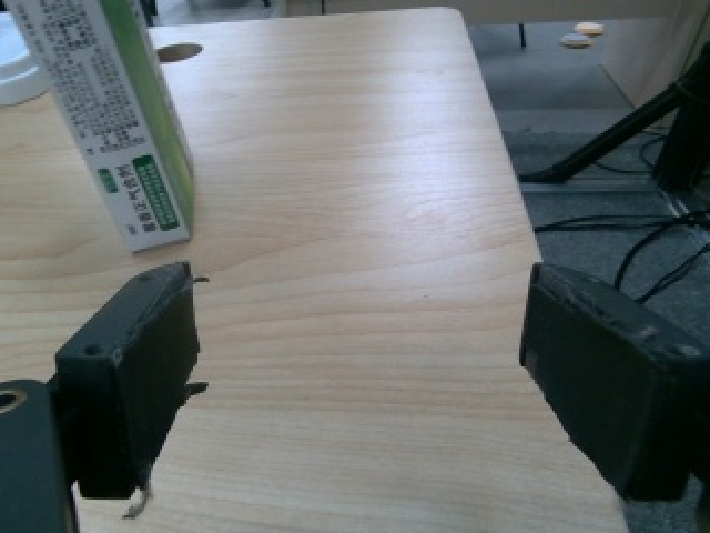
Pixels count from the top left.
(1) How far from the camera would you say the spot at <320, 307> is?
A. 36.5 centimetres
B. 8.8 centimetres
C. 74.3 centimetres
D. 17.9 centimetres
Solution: D.
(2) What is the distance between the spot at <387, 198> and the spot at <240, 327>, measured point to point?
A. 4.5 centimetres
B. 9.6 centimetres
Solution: B.
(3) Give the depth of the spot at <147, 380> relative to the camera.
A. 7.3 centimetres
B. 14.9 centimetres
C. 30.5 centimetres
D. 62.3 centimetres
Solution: A.
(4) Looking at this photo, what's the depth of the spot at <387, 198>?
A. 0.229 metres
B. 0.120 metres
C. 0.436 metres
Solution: A.
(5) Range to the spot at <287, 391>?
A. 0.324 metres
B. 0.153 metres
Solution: B.
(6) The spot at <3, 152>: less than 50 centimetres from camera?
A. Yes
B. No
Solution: A.
